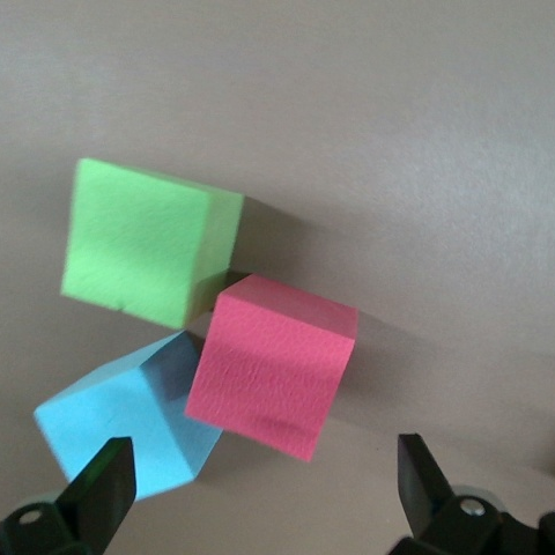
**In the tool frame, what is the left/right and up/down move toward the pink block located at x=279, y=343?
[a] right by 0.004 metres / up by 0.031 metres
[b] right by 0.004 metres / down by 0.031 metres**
[a]

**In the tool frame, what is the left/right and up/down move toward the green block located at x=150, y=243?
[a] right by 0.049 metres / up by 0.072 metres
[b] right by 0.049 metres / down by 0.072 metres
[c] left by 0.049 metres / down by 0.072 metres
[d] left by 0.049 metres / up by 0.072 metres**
[d]

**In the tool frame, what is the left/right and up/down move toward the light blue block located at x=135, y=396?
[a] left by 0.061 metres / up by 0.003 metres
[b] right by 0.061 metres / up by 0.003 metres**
[a]

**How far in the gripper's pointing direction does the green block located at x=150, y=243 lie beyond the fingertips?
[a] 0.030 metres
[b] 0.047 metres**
[a]

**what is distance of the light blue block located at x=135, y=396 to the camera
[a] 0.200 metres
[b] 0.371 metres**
[a]

